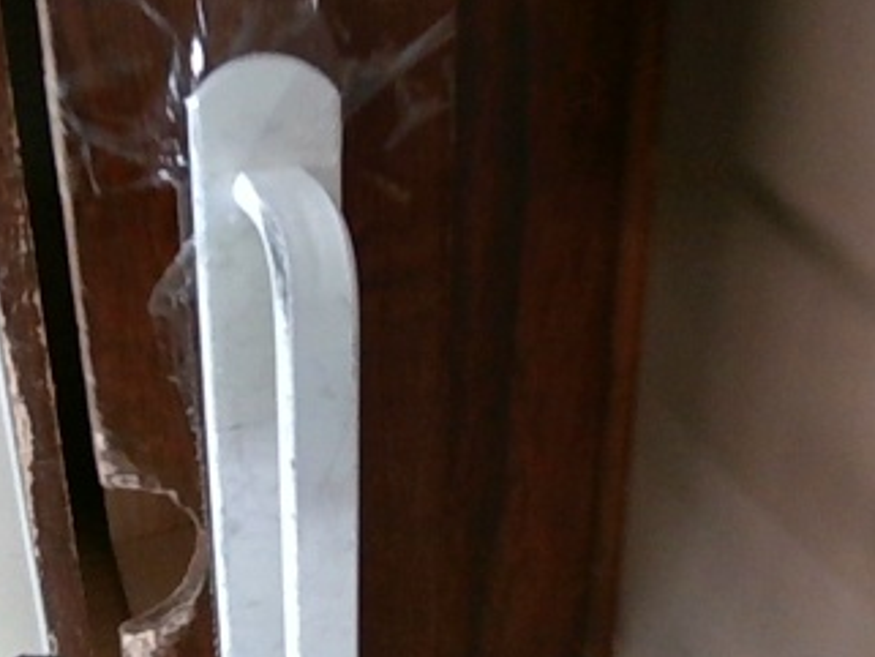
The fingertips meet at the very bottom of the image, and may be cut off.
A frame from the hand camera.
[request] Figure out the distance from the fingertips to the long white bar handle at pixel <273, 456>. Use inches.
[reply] 2.2 in
